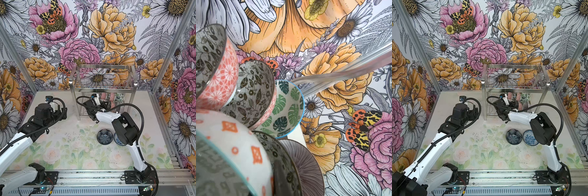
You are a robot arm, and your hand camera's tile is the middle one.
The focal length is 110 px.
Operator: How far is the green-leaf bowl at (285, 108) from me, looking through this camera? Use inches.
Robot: About 10.5 inches from the camera.
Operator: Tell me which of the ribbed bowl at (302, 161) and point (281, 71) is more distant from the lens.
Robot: That's point (281, 71).
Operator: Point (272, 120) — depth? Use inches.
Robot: It's 10.2 inches away.
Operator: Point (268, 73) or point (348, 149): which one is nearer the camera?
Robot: Point (268, 73), it seems.
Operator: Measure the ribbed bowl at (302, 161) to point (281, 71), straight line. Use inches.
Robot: About 13.9 inches, straight-line.
